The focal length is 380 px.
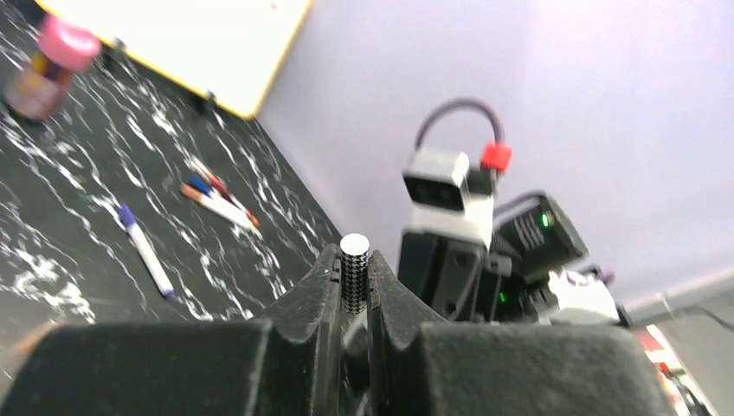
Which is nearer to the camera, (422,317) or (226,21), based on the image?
(422,317)

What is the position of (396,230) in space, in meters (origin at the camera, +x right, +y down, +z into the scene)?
(0.078, 0.040, 0.805)

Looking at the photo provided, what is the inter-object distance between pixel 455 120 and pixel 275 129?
37.6 centimetres

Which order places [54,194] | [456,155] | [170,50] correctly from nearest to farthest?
[456,155] → [54,194] → [170,50]

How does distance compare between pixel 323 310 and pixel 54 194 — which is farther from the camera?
pixel 54 194

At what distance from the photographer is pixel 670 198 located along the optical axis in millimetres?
623

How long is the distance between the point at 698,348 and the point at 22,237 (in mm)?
3704

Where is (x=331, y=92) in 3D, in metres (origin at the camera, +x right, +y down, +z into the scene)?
(-0.059, -0.242, 0.758)

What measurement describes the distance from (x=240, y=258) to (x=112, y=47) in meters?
0.361

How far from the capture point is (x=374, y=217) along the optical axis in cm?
81.3

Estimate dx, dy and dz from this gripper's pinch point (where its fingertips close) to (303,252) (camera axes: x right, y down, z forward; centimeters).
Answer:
(-10.1, 5.6, 52.8)

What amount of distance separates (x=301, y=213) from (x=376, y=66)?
31.9 centimetres

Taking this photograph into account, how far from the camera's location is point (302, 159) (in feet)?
2.684

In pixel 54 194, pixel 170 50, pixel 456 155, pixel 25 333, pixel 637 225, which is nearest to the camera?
pixel 456 155

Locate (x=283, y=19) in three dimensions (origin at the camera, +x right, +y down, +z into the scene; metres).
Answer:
(-0.142, -0.356, 0.689)

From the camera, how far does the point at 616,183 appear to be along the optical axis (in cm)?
64.2

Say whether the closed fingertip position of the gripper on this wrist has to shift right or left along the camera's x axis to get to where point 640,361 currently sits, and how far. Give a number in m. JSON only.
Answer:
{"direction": "right", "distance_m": 0.027}

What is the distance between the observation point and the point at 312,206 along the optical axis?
2.561 ft

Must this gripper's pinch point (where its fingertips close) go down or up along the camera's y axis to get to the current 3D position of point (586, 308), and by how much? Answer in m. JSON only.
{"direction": "down", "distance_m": 0.098}

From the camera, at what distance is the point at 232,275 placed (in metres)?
0.528

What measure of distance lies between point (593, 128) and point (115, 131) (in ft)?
2.412

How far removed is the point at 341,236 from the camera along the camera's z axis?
81.5 cm

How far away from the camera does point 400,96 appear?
71.7cm

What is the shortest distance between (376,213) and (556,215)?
0.528 metres

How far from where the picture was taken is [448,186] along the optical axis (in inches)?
9.91

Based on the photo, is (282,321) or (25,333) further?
(25,333)

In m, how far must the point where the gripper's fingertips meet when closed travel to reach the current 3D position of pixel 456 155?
0.136
